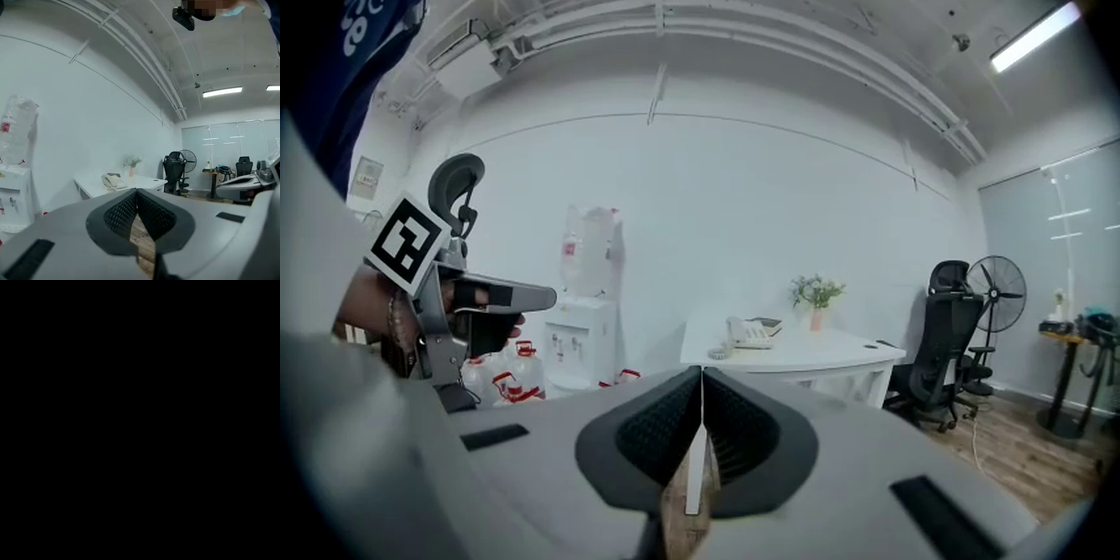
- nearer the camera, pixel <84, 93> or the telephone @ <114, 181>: the telephone @ <114, 181>
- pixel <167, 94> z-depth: 7 feet
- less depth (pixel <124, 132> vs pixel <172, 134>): pixel <124, 132>
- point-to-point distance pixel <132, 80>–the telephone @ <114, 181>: 6 feet
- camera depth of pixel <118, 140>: 4 feet
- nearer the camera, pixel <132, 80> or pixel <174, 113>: pixel <132, 80>
